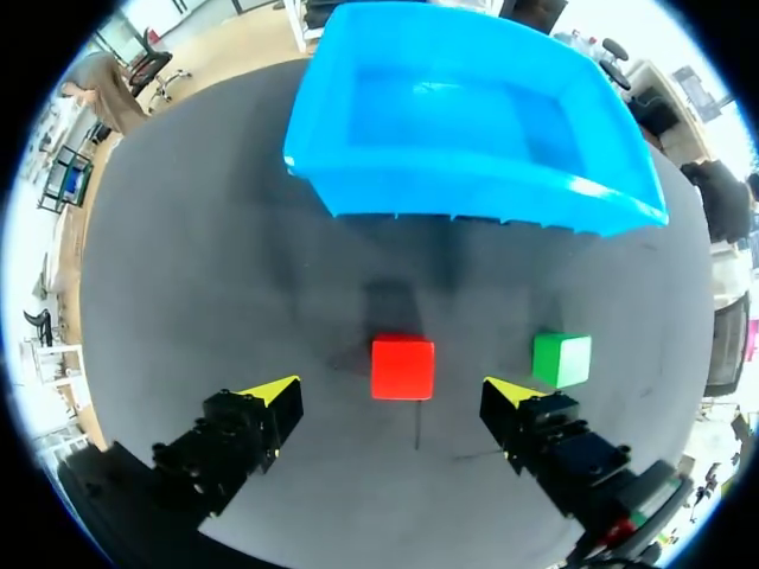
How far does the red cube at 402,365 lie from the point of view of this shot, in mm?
113 millimeters
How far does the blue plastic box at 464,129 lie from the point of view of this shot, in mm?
148 millimeters
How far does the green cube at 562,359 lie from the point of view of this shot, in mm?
115 millimeters
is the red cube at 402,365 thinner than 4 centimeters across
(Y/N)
Y
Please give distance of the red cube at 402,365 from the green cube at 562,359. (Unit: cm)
9.4 centimeters
